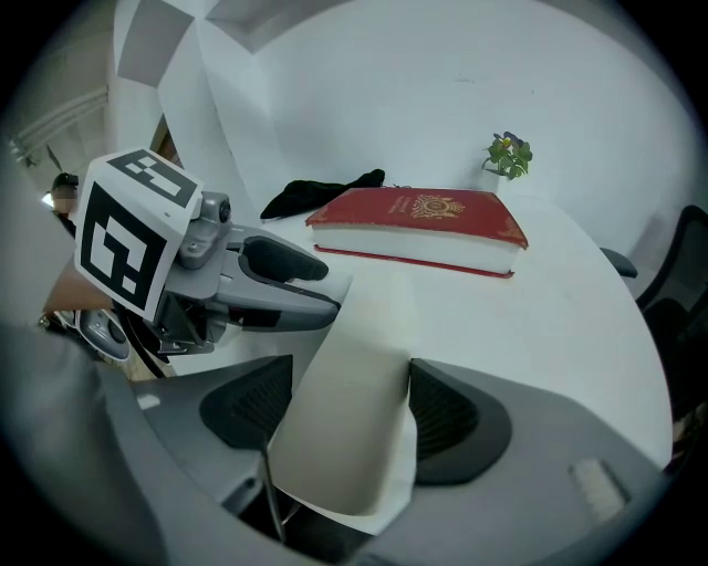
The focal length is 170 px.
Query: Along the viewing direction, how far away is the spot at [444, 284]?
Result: Approximately 0.17 metres.
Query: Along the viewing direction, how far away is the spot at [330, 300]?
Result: Approximately 0.13 metres.
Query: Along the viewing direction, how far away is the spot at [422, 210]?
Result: Approximately 0.20 metres.
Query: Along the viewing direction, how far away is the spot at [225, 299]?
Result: Approximately 0.08 metres.
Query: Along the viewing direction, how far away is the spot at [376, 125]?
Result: Approximately 0.33 metres.
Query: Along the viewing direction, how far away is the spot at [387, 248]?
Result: Approximately 0.20 metres.
